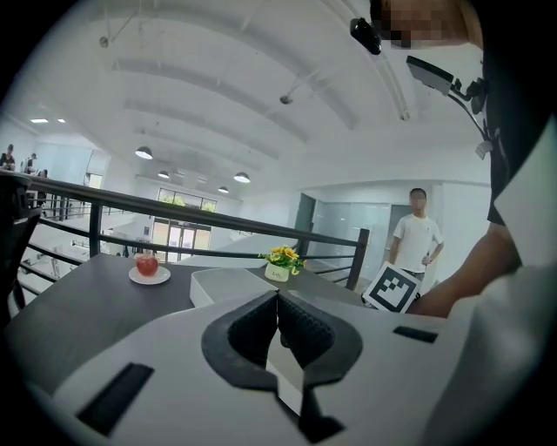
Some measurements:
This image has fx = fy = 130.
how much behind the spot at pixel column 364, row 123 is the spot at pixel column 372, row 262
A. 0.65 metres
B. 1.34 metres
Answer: B
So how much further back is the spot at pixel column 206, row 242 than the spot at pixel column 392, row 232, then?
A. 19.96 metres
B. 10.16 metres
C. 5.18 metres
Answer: C
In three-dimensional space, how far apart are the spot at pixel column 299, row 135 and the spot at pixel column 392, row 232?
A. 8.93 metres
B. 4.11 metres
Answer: B
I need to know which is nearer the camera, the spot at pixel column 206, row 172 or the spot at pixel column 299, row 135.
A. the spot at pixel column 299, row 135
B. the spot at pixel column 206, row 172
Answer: A
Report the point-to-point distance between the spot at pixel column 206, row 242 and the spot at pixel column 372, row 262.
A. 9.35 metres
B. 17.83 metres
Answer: A
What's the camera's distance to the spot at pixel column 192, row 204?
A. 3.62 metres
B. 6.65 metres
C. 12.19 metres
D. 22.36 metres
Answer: B
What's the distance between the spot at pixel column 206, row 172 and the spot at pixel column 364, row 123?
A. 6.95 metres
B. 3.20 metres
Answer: A
